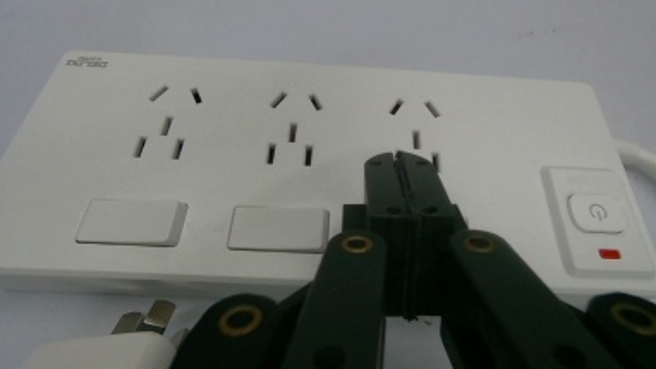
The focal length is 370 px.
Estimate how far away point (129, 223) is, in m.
0.110
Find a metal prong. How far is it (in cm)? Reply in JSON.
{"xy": [127, 323], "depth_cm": 11.3}
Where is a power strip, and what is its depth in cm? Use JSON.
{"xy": [179, 175], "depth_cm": 12.0}
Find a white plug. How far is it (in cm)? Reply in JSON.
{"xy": [136, 347], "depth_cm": 8.8}
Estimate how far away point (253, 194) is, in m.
0.119
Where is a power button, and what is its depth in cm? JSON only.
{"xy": [596, 210], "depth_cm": 12.3}
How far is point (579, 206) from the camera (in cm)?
12.3
